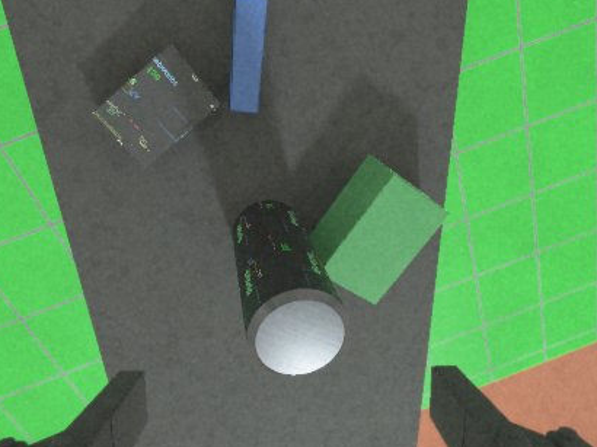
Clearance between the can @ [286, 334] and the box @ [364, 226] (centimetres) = 0.4
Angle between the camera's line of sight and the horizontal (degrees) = 65
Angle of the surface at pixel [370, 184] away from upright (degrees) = 0
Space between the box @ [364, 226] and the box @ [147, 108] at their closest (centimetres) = 10.9
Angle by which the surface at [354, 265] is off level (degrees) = 0
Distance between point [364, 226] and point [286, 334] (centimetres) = 10.8
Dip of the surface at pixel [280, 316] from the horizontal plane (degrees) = 1
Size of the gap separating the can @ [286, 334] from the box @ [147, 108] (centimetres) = 6.8
